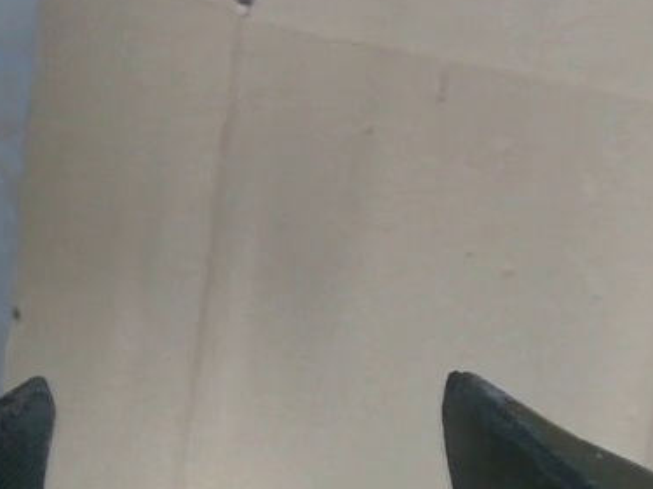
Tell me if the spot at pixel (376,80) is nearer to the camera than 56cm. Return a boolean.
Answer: True
